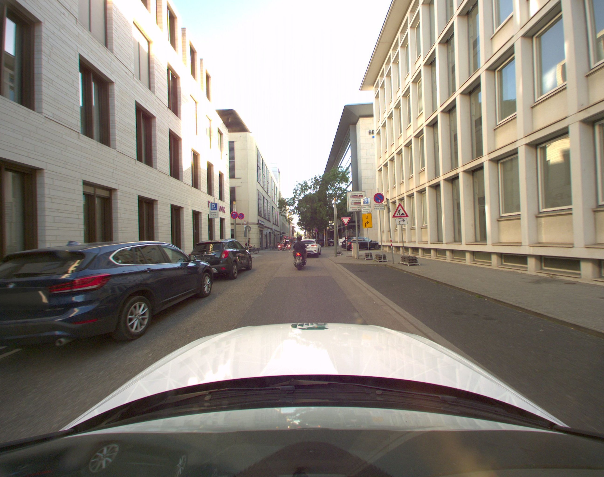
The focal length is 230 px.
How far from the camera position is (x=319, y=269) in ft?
36.5

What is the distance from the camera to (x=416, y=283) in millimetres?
6993

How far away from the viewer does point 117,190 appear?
28.6ft

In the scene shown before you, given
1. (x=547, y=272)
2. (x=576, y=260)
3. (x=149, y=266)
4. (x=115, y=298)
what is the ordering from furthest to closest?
(x=547, y=272), (x=576, y=260), (x=149, y=266), (x=115, y=298)

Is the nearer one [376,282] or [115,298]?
[115,298]

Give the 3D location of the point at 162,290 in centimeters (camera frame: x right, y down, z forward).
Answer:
(-275, 100, 433)

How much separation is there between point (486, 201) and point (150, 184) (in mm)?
14104

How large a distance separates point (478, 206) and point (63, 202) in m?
14.6

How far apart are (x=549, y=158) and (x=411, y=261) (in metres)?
5.55

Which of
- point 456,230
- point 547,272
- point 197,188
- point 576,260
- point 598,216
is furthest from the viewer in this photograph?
point 197,188

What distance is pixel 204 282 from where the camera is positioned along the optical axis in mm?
6237

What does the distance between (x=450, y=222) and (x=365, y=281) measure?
5.94 m

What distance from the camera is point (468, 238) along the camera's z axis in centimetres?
939

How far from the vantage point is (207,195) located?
55.6ft

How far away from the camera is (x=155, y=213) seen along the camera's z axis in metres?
11.1

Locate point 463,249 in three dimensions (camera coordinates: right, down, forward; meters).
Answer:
(6.59, 0.50, 9.45)

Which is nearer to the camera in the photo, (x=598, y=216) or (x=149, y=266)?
(x=149, y=266)

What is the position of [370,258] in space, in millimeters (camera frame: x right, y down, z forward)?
(4096, 1358, 14449)

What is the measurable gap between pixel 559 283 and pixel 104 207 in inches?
567

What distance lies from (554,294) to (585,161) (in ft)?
11.3

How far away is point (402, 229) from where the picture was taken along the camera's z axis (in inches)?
622

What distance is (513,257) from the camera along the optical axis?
24.9 ft

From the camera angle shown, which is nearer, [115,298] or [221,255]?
[115,298]
